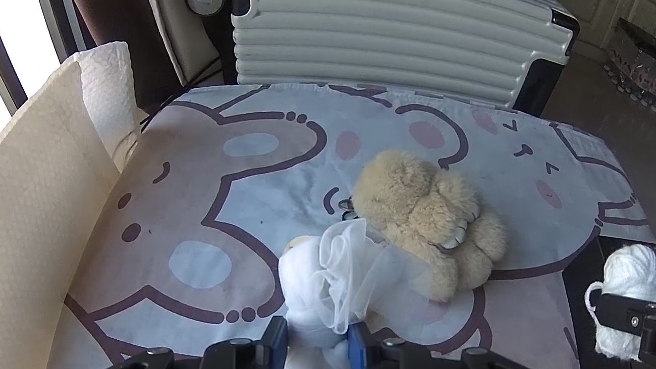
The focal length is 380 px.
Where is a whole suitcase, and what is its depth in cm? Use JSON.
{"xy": [323, 12], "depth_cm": 40.7}
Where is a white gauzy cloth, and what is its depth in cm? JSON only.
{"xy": [337, 274], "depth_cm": 14.0}
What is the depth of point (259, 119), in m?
0.453
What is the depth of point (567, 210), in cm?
39.3
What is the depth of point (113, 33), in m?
0.377
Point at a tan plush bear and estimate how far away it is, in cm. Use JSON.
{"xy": [424, 208], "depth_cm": 30.1}
